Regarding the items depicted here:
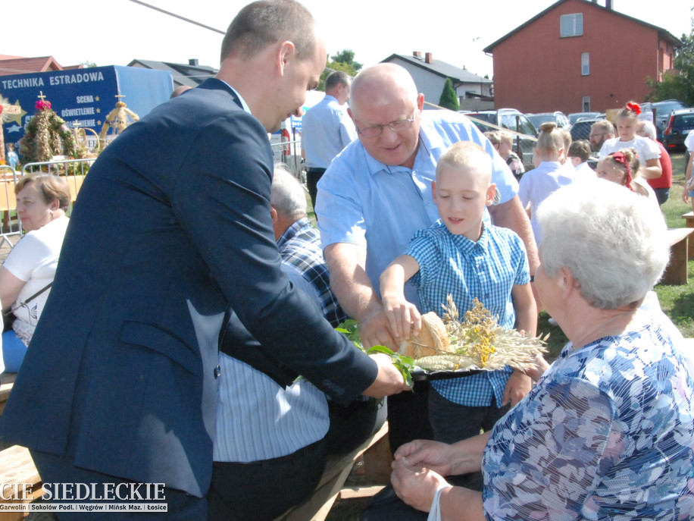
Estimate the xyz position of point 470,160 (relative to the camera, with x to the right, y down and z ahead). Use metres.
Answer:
(0.51, -0.41, 2.60)

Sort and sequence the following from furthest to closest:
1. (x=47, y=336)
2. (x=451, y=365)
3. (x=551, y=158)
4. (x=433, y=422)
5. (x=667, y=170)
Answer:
1. (x=667, y=170)
2. (x=551, y=158)
3. (x=433, y=422)
4. (x=451, y=365)
5. (x=47, y=336)

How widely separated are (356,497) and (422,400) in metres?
1.07

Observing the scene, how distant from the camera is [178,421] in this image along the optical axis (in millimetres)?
1567

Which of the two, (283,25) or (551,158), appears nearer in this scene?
(283,25)

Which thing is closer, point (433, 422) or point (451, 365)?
point (451, 365)

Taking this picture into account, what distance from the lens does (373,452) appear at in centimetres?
376

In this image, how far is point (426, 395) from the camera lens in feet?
9.70

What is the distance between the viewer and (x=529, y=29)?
164ft

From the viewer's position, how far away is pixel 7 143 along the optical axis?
18309 millimetres

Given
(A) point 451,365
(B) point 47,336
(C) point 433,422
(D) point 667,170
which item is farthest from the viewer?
(D) point 667,170

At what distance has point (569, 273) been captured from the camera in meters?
1.76

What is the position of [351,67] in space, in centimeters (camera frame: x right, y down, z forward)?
(52, -2394, 7844)

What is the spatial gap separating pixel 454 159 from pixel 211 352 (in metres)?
1.40

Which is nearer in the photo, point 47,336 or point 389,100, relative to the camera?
point 47,336

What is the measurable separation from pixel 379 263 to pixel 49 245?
2.51 metres

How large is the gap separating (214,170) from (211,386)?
0.57 meters

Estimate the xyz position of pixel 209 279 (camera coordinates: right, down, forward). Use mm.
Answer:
(-359, 49, 1654)

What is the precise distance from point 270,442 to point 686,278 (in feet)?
24.4

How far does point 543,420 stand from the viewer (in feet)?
5.31

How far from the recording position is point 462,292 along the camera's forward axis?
2.74 meters

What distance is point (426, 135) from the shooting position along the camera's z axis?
9.78 feet

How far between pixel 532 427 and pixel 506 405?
121 centimetres
